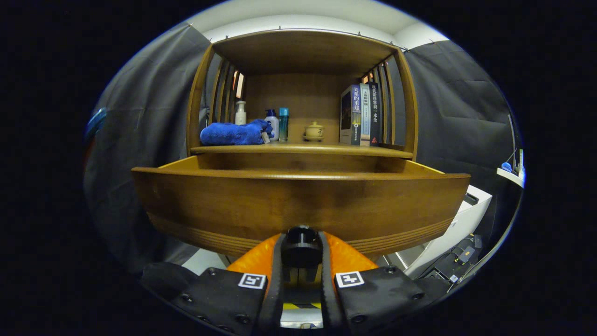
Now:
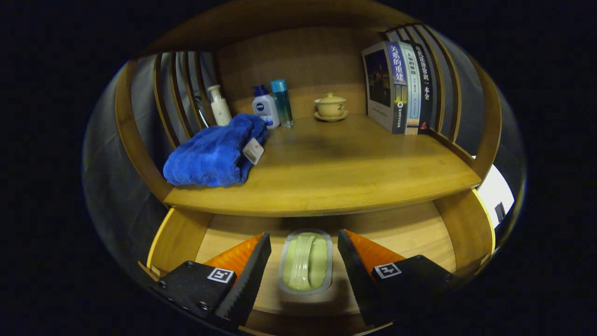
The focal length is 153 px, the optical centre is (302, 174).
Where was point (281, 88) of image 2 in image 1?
[285, 113]
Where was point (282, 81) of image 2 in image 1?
[287, 109]
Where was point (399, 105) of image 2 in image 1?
[355, 126]
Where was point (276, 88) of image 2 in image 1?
[282, 112]
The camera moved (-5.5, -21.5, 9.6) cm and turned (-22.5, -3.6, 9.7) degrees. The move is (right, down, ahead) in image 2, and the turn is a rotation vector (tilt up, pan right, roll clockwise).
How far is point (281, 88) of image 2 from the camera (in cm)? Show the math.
Match in image 1: (285, 113)
Lens distortion: too large to triangulate
Depth by eye ≈ 35.6 cm
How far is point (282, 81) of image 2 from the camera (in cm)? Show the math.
Match in image 1: (287, 109)
Lens distortion: too large to triangulate
Depth by eye ≈ 34.4 cm
